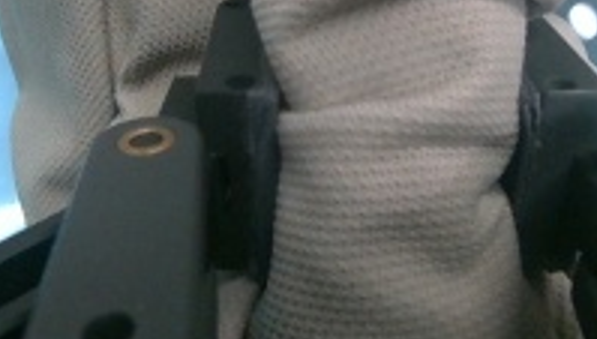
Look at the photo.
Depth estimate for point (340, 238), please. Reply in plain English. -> It's about 3.1in away.
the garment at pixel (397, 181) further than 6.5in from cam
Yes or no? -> No.
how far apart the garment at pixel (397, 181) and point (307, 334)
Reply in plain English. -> Somewhere around 0.9in.
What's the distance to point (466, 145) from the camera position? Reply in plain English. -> About 3.1in.
